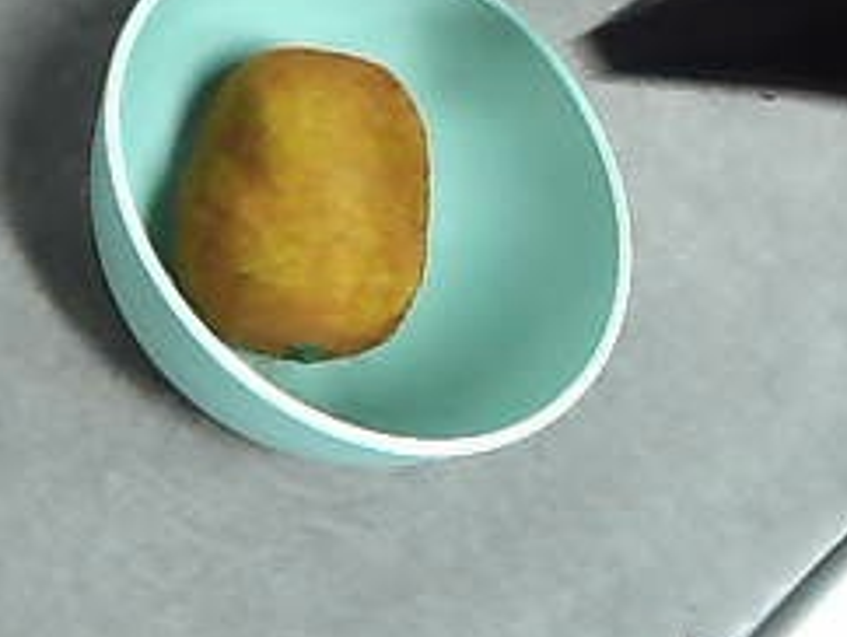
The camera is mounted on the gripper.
[request] What does the golden fruit measure across? [centimeters] Number only.
[reply] 5.6
[request] I'd like the distance from the camera to the bowl. [centimeters] Number only.
[reply] 37.2
[request] Guess how far the golden fruit is from the lens. [centimeters] Number only.
[reply] 32.7
